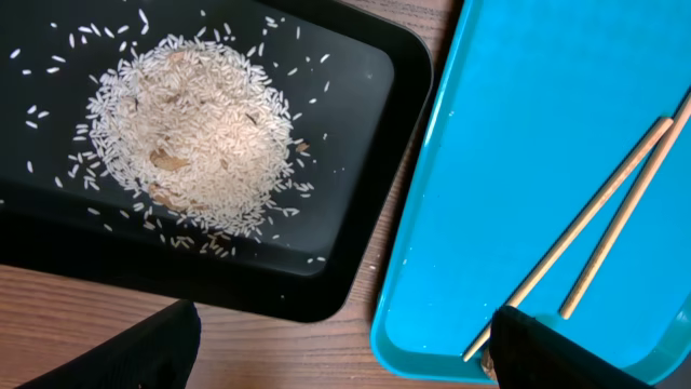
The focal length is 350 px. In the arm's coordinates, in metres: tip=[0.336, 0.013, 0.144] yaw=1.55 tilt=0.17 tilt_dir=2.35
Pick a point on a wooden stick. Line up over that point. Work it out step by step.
Wooden stick: at (653, 135)
Going straight down, the gripper lands at: (319, 173)
Error right in the image ≈ 0.238 m
Error up in the image ≈ 0.026 m
Image right, in the arm's axes = (cos(yaw), sin(yaw)) = (cos(1.55), sin(1.55)) = (0.021, 1.000)
Image up, in the arm's axes = (-sin(yaw), cos(yaw)) = (-1.000, 0.021)
Move = error right × image right + error up × image up = 0.238 × (0.021, 1.000) + 0.026 × (-1.000, 0.021) = (-0.021, 0.239) m
Target = tip + move = (0.336, 0.013) + (-0.021, 0.239) = (0.315, 0.252) m
Length of the move = √((-0.021)² + 0.239²) = 0.240 m
Lined up already (within 0.02 m)? 0.240 ≥ 0.02, so no
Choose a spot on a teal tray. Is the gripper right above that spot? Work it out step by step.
Teal tray: at (567, 71)
Going straight down, the gripper lands at: (319, 173)
Error right in the image ≈ 0.164 m
Error up in the image ≈ 0.067 m
Image right, in the arm's axes = (cos(yaw), sin(yaw)) = (cos(1.55), sin(1.55)) = (0.021, 1.000)
Image up, in the arm's axes = (-sin(yaw), cos(yaw)) = (-1.000, 0.021)
Move = error right × image right + error up × image up = 0.164 × (0.021, 1.000) + 0.067 × (-1.000, 0.021) = (-0.064, 0.165) m
Target = tip + move = (0.336, 0.013) + (-0.064, 0.165) = (0.272, 0.178) m
Length of the move = √((-0.064)² + 0.165²) = 0.177 m
Lined up (within 0.02 m)? 0.177 ≥ 0.02, so no
